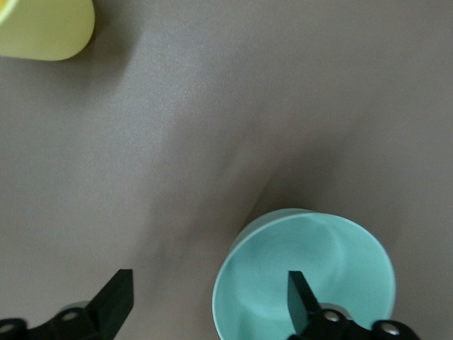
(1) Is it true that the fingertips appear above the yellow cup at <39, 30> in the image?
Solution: No.
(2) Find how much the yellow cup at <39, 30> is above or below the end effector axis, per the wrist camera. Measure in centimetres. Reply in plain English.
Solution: You need 13.1 cm up.
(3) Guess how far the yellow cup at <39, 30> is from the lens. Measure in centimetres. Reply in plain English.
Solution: It's roughly 12.6 cm from the lens.
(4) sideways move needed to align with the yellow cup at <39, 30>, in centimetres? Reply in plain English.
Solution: Something like 7.7 cm to the left.
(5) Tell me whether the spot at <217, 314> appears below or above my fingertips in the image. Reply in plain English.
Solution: The spot at <217, 314> appears below the fingertips in the image.
